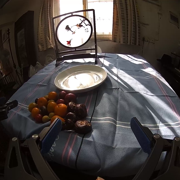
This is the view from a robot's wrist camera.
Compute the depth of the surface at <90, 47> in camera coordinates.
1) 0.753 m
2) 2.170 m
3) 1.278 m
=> 3
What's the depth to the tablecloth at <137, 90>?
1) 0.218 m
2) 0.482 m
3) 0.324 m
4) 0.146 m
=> 3
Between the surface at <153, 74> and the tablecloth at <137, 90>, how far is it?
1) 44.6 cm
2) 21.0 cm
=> 2
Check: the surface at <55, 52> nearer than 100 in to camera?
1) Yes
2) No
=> 1
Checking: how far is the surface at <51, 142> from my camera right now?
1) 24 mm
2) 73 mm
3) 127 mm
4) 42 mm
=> 2
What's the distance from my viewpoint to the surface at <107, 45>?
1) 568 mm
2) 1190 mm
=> 2
